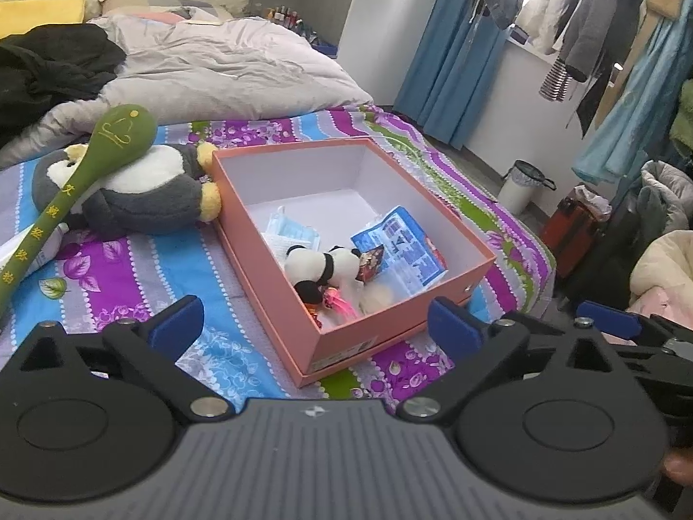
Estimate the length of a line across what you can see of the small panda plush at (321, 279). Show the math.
Real size ≈ 6.8 cm
Endpoints: (321, 303), (322, 253)
Size in the image = √((322 − 321)² + (303 − 253)²) = 50 px
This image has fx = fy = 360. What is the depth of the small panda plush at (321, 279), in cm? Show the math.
Distance from the camera = focal length × real size ÷ size in the image = 360 × 6.8 ÷ 50 = 49.0 cm
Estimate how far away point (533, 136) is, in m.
2.009
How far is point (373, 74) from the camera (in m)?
2.266
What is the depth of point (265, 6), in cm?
192.3
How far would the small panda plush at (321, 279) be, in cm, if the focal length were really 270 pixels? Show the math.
Distance from the camera = focal length × real size ÷ size in the image = 270 × 6.8 ÷ 50 = 36.7 cm
